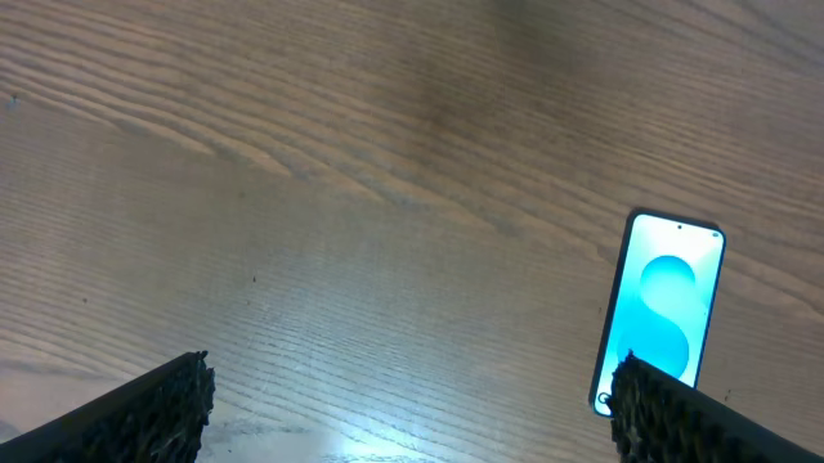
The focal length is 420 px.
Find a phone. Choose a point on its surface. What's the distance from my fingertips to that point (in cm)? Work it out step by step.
Where the fingertips would meet: at (411, 379), depth ~ 9.5 cm
Phone: at (667, 270), depth ~ 31.5 cm
Ahead = object depth - fingertip depth = 31.5 - 9.5 = 22.0 cm
Right of the fingertips ~ 19.2 cm
Down from the fingertips ~ -0.4 cm
Total distance = sqrt(ahead**2 + right**2 + down**2) = sqrt(22.0**2 + 19.2**2 + (-0.4)**2) = 29.2 cm
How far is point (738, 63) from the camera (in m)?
0.330
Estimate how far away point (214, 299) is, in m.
0.311
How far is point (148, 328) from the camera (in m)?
0.309
